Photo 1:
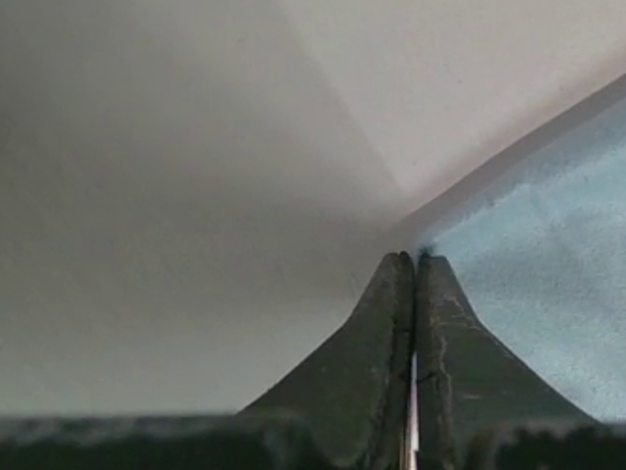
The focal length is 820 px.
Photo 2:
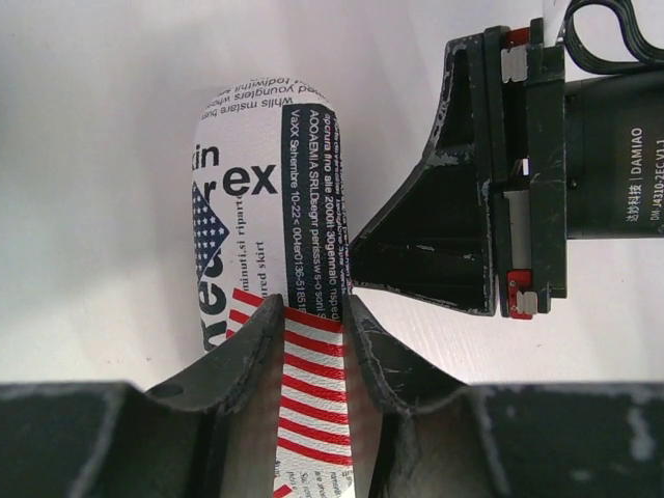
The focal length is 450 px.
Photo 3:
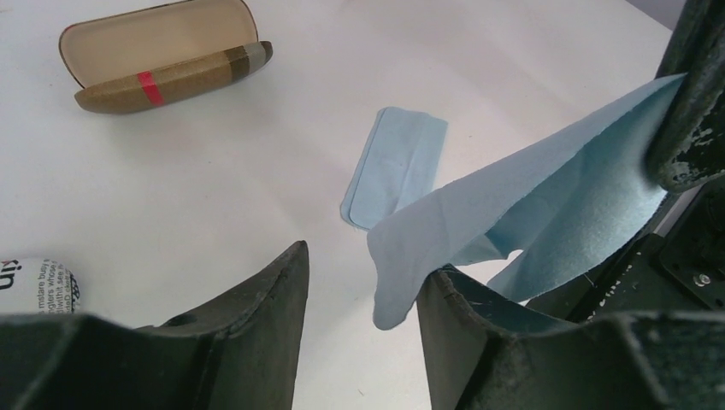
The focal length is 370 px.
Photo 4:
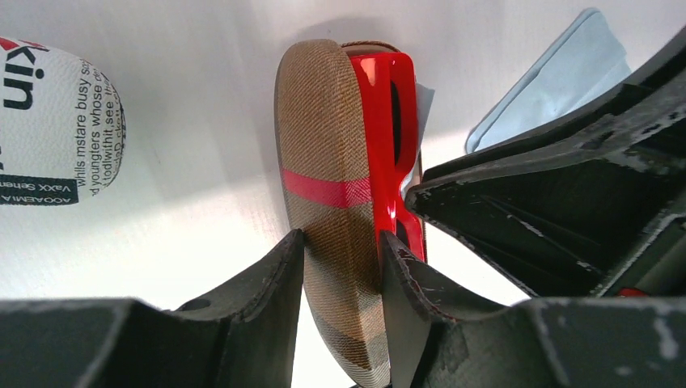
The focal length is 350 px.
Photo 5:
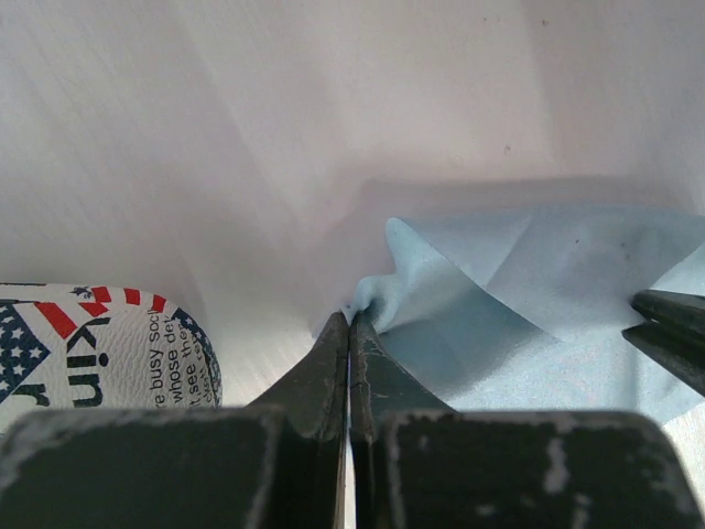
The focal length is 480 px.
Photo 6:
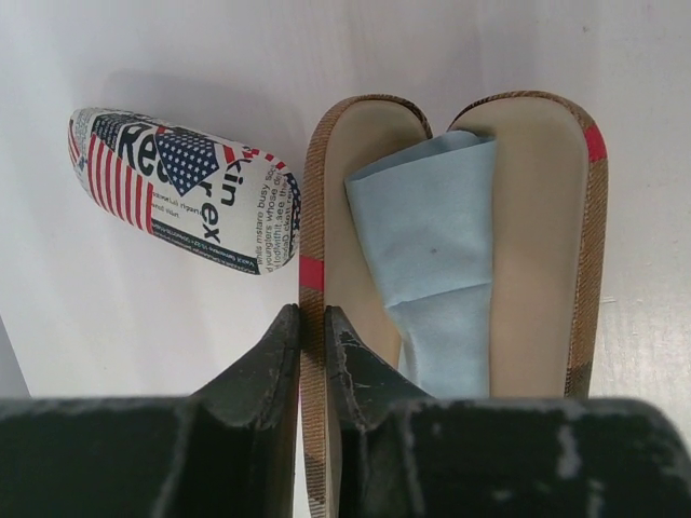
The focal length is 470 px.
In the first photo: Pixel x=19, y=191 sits 14.8 centimeters from the camera.
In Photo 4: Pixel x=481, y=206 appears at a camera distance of 14.1 centimeters.
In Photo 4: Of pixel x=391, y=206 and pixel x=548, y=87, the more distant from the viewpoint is pixel x=548, y=87.
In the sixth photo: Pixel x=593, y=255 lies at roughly 13.7 centimeters from the camera.
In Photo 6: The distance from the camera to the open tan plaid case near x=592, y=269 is 13.8 centimeters.
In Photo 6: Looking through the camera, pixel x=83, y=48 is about 27.4 centimeters away.
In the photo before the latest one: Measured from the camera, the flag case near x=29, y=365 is 11.3 centimeters away.
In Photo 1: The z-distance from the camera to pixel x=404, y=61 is 14.5 centimeters.
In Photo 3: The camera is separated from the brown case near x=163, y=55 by 30.6 centimeters.
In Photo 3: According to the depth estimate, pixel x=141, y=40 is 30.3 centimeters from the camera.
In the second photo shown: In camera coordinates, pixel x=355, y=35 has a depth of 23.3 centimeters.
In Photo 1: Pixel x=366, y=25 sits 14.4 centimeters from the camera.
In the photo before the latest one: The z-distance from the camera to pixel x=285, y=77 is 12.6 centimeters.
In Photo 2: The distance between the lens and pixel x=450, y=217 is 17.6 centimeters.
